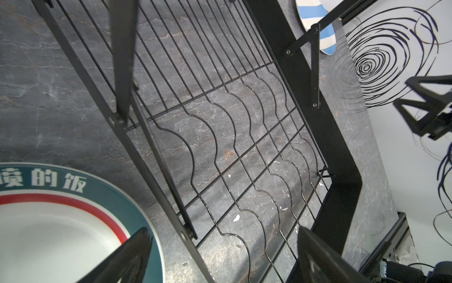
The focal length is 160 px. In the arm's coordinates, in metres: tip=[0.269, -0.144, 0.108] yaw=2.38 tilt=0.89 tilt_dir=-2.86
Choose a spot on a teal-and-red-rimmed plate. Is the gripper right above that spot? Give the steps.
Teal-and-red-rimmed plate: pixel (69, 216)
Going straight down, the gripper lands at: (179, 213)
Error right in the image ≈ -0.092 m
Error up in the image ≈ 0.004 m
Image right, in the arm's axes = (cos(yaw), sin(yaw)) = (cos(2.38), sin(2.38)) = (-0.724, 0.690)
Image up, in the arm's axes = (-sin(yaw), cos(yaw)) = (-0.690, -0.724)
Move = error right × image right + error up × image up = -0.092 × (-0.724, 0.690) + 0.004 × (-0.690, -0.724) = (0.064, -0.066) m
New position = tip + move = (0.269, -0.144) + (0.064, -0.066) = (0.333, -0.210) m
Distance to move = √(0.064² + (-0.066)²) = 0.092 m
Lined up (within 0.02 m)? 0.092 ≥ 0.02, so no
